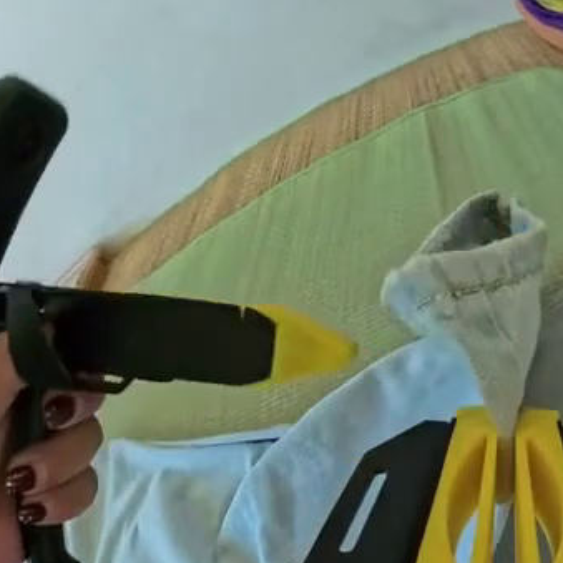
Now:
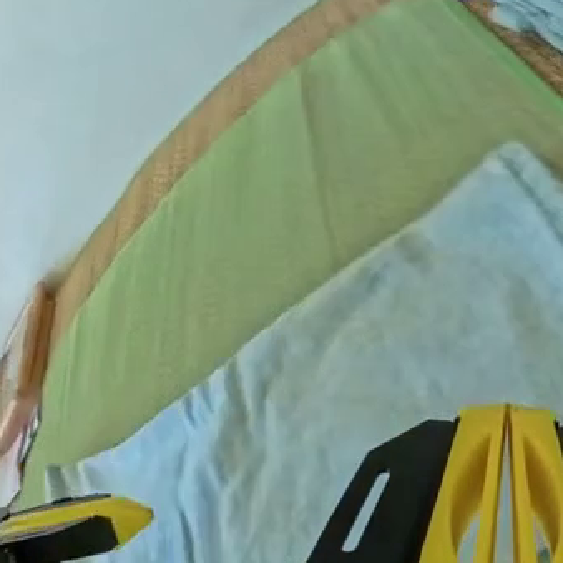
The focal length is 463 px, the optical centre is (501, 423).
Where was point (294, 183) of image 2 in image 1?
[417, 221]
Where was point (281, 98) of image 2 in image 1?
[402, 134]
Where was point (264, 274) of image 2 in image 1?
[377, 303]
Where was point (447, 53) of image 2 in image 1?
out of view
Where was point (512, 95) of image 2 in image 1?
out of view
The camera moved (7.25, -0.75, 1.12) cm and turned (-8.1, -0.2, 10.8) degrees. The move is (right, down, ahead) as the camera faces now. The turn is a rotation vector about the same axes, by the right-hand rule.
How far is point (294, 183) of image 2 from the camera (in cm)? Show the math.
Match in image 1: (417, 221)
Lens distortion: too large to triangulate
Estimated depth ≈ 36.9 cm
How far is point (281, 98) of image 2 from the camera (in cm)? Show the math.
Match in image 1: (402, 134)
Lens distortion: too large to triangulate
Estimated depth ≈ 44.9 cm
